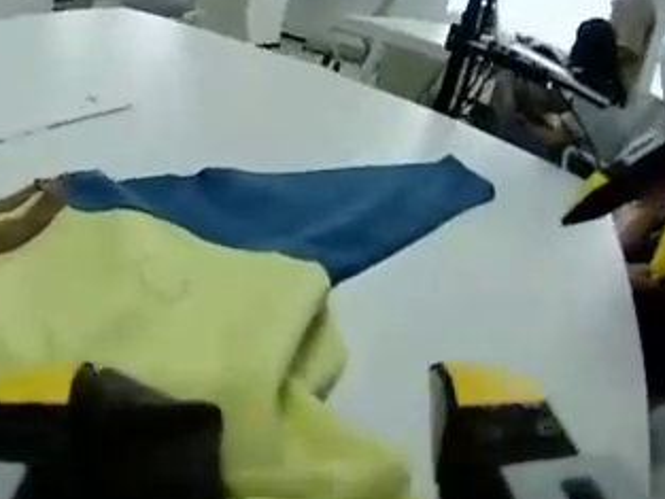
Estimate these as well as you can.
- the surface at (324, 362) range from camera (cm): 23.4
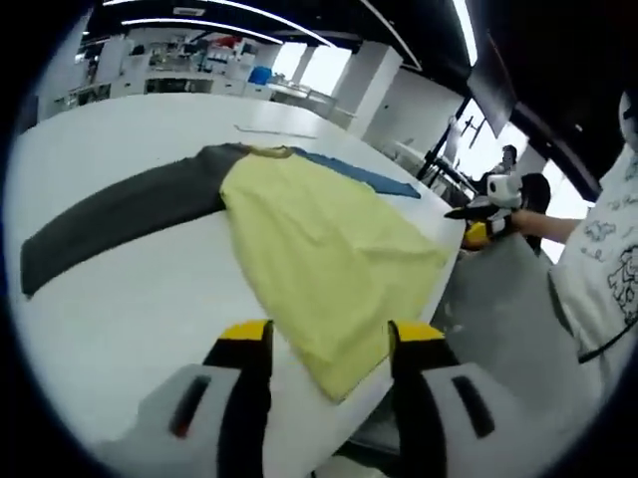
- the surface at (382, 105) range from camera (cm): 460.0
